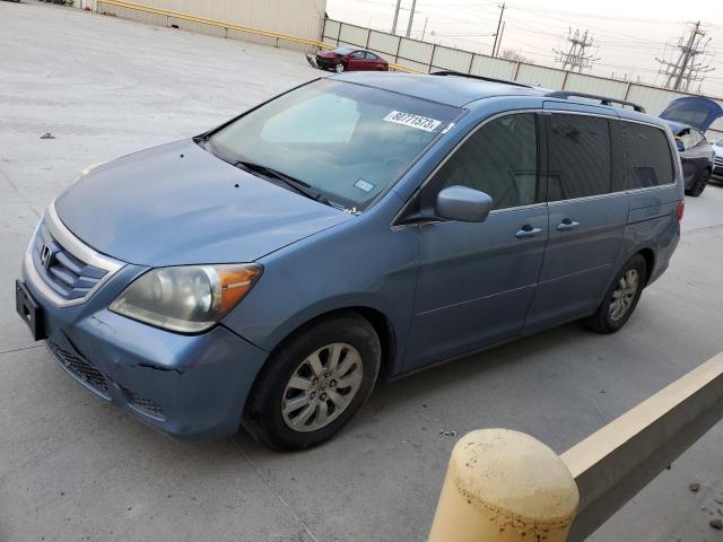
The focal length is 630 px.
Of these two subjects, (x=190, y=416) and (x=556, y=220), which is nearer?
(x=190, y=416)

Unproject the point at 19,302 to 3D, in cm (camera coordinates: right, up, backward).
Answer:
(-158, -14, -292)

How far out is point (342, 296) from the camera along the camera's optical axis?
109 inches

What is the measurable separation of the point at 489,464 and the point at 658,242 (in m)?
4.42

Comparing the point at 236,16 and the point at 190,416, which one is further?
the point at 236,16

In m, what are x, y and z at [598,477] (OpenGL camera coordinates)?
(0.58, -0.51, -1.56)

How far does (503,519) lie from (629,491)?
0.87 m

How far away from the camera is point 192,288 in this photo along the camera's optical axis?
248cm

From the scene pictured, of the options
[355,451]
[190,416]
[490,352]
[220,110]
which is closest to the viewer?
[190,416]

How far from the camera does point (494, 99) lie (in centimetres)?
360

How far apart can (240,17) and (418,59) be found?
1096 cm

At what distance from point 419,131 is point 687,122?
53.0 feet

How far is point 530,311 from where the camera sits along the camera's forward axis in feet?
13.0

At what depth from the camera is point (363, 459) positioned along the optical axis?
3.03 meters

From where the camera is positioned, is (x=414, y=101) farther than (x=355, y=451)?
Yes

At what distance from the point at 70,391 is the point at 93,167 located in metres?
1.33

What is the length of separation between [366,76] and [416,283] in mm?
1719

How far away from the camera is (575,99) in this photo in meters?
4.34

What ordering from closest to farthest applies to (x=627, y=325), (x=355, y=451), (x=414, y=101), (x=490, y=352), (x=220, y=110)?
(x=355, y=451)
(x=414, y=101)
(x=490, y=352)
(x=627, y=325)
(x=220, y=110)

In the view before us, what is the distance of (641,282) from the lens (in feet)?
17.0

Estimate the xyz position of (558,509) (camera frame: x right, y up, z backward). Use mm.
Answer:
(361, -437, -1152)

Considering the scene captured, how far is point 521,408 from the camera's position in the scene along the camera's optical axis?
12.4ft

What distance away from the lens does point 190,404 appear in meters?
2.48
